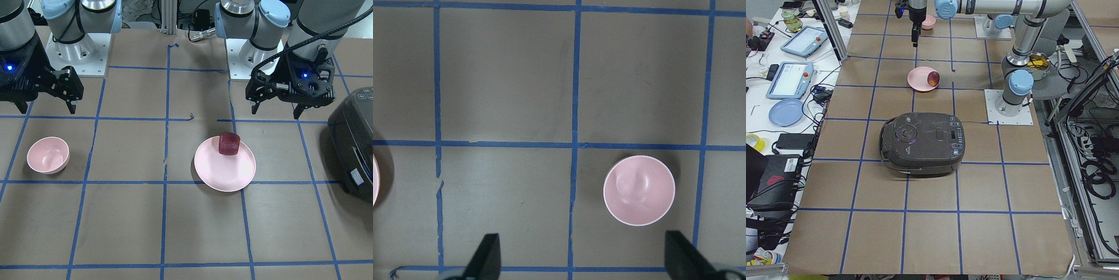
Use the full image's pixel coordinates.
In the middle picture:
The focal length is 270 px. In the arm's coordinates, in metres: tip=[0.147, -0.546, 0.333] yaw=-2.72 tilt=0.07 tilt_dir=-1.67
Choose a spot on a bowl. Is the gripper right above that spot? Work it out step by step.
Bowl: at (639, 190)
Where the gripper would land: (563, 165)
Gap right in the picture ≈ 0.139 m
Gap up in the picture ≈ -0.048 m
Picture right, in the arm's axes = (cos(yaw), sin(yaw)) = (cos(-2.72), sin(-2.72)) = (-0.912, -0.409)
Picture up, in the arm's axes = (-sin(yaw), cos(yaw)) = (0.409, -0.912)
Move = gap right × picture right + gap up × picture up = 0.139 × (-0.912, -0.409) + (-0.048) × (0.409, -0.912) = (-0.146, -0.013) m
New position = tip + move = (0.147, -0.546) + (-0.146, -0.013) = (0.001, -0.559) m
Length of the move = √((-0.146)² + (-0.013)²) = 0.147 m
Lined up (within 0.02 m)? 0.147 ≥ 0.02, so no
